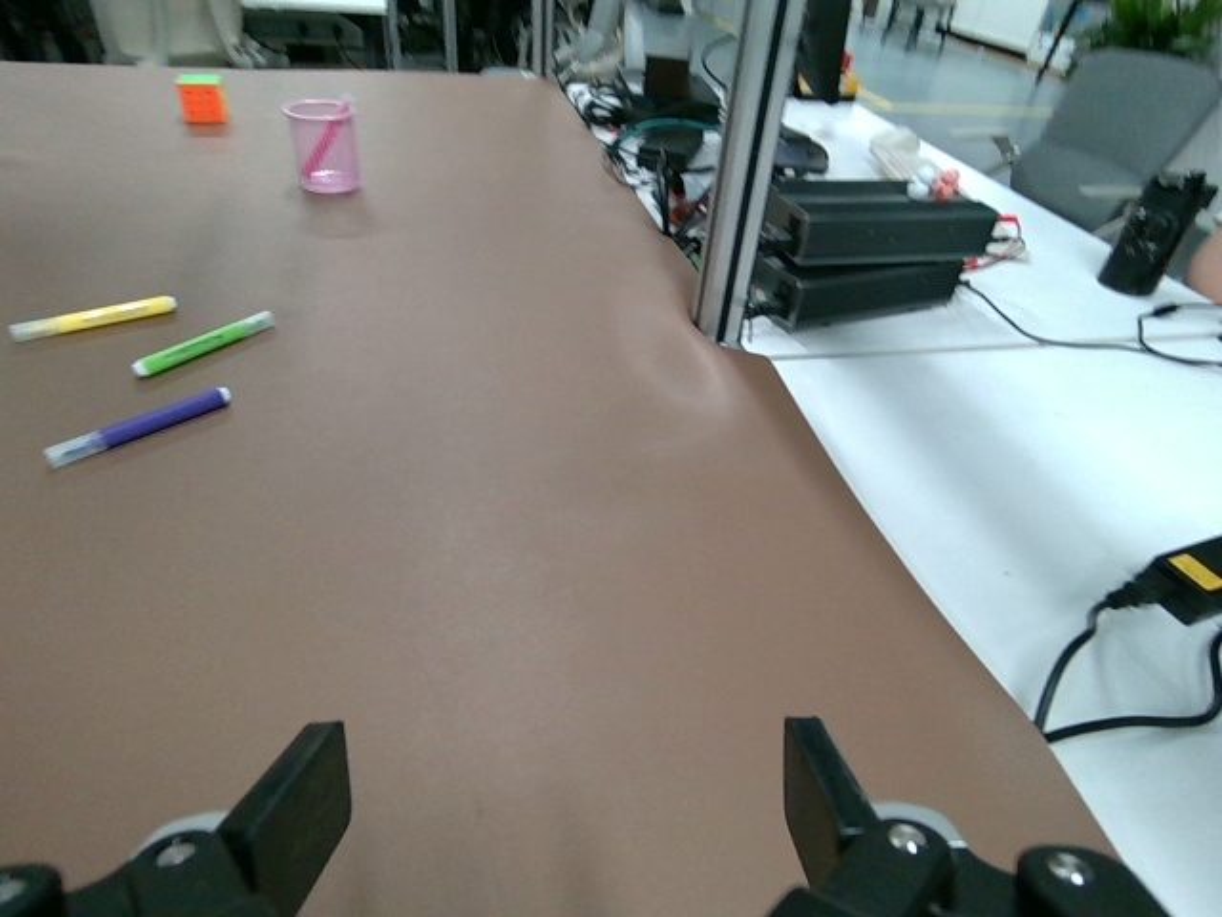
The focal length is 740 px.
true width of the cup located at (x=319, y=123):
0.08 m
